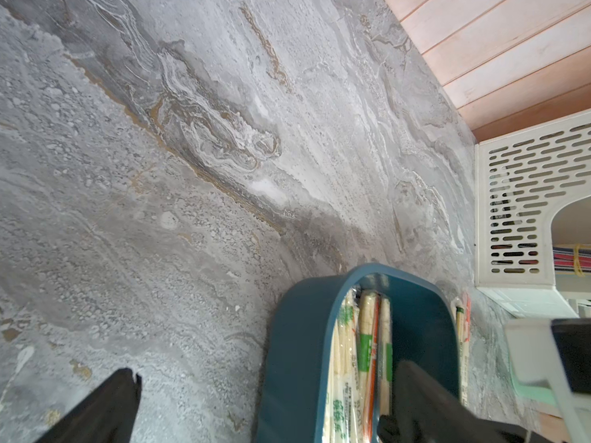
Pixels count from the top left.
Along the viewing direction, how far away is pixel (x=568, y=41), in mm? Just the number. 432
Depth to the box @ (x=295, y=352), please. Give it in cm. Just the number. 15.4
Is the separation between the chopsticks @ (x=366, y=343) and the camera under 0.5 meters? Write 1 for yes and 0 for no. 1
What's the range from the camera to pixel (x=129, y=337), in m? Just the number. 0.132
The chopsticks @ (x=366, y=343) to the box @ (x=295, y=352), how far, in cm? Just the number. 9.1
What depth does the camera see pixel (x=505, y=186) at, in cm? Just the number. 47.9
